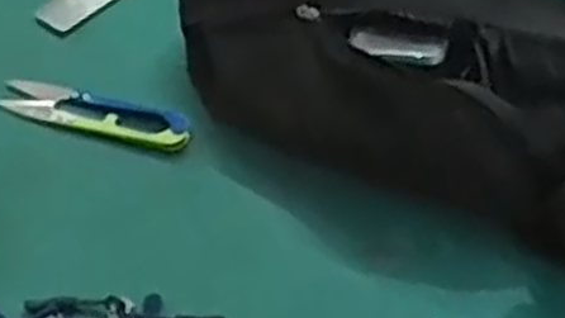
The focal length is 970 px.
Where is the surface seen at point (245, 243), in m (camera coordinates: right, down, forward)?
(-0.020, 0.044, 0.513)

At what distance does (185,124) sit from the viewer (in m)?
0.552

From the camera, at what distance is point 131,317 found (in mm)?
471

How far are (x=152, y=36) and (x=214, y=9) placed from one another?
2.94 inches

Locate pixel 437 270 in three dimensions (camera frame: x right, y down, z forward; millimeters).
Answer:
(78, 56, 490)

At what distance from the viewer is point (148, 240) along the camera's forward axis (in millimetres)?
518

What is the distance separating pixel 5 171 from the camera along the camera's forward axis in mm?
540

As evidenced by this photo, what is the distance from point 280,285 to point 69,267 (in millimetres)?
111

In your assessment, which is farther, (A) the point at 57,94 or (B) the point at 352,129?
(A) the point at 57,94

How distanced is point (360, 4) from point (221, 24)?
79mm

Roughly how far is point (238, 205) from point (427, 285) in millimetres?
111

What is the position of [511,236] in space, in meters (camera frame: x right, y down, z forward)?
(0.115, 0.039, 0.493)

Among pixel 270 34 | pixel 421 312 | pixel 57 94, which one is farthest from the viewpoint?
pixel 57 94

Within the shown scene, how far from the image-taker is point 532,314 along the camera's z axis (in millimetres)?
475

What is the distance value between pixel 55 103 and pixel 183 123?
3.14 inches

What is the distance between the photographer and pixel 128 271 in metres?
0.507

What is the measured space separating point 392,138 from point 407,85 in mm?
30

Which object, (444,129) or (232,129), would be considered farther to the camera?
(232,129)

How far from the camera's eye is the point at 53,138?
0.555m

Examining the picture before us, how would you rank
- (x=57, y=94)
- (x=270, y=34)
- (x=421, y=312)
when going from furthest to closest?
(x=57, y=94) → (x=270, y=34) → (x=421, y=312)

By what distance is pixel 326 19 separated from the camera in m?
0.511

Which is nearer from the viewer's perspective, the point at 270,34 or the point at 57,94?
the point at 270,34

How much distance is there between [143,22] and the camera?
61.3 cm
